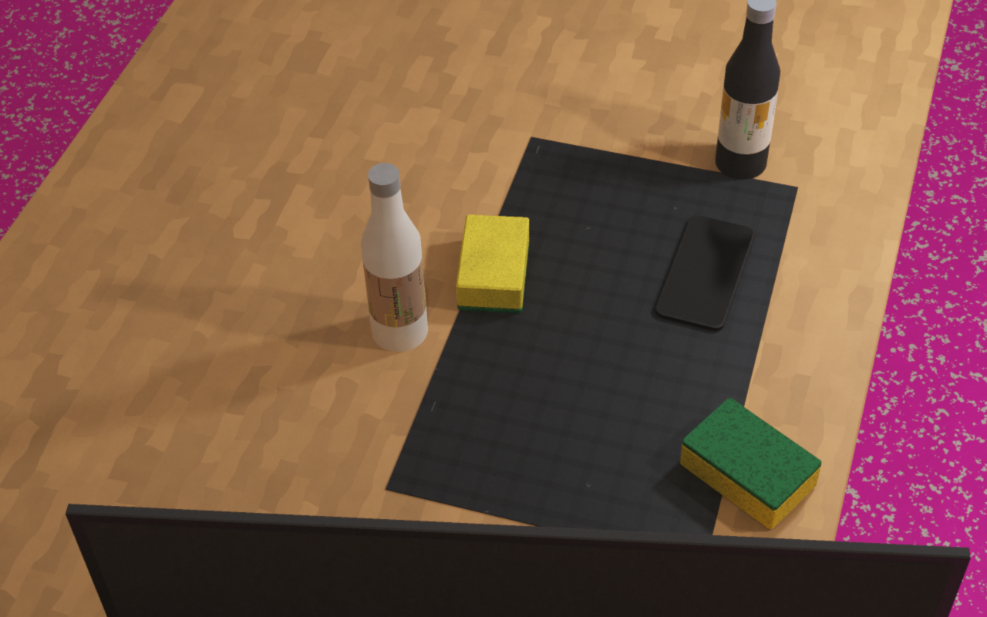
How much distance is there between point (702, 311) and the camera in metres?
1.683

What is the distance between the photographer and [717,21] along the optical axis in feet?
6.600

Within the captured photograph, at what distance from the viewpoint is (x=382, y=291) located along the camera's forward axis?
1.598m

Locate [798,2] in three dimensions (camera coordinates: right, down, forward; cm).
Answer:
(39.1, -39.2, 203.3)

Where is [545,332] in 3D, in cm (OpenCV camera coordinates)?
(5.5, 2.6, 167.9)

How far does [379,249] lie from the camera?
155.8 centimetres

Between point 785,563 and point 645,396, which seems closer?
point 785,563

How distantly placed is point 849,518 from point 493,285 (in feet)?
3.137

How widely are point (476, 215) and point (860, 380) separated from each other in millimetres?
447

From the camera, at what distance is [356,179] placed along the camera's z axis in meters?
1.839

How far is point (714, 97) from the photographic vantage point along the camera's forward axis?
1918 mm

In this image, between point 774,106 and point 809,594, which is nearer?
point 809,594

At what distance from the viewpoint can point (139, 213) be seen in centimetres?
181.1

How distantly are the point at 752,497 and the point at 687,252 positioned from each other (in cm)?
34.0

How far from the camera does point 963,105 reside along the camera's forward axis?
9.784ft

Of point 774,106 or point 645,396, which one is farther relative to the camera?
point 774,106

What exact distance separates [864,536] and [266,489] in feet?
3.717

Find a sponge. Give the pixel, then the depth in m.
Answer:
(493,264), 1.691 m
